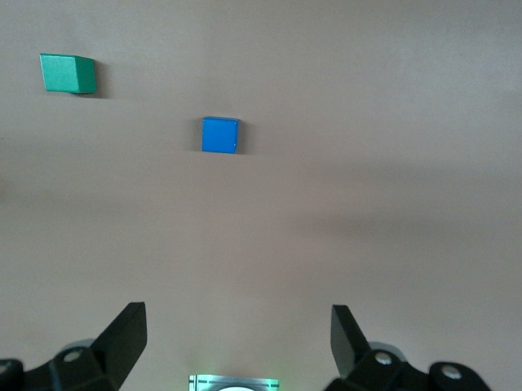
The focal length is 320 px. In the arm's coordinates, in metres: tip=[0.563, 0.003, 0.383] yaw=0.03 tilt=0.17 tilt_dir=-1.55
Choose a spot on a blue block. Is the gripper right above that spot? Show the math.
Blue block: at (220, 130)
Where the gripper would land: (254, 166)
Error right in the image ~ -0.048 m
Error up in the image ~ 0.064 m
Image right, in the arm's axes = (cos(yaw), sin(yaw)) = (cos(0.03), sin(0.03)) = (1.000, 0.030)
Image up, in the arm's axes = (-sin(yaw), cos(yaw)) = (-0.030, 1.000)
Move = error right * image right + error up * image up = -0.048 * (1.000, 0.030) + 0.064 * (-0.030, 1.000) = (-0.050, 0.063) m
Target = tip + move = (0.563, 0.003) + (-0.050, 0.063) = (0.513, 0.066) m
Length of the move = sqrt((-0.050)**2 + 0.063**2) = 0.080 m
Lined up (within 0.02 m)? 0.080 >= 0.02, so no
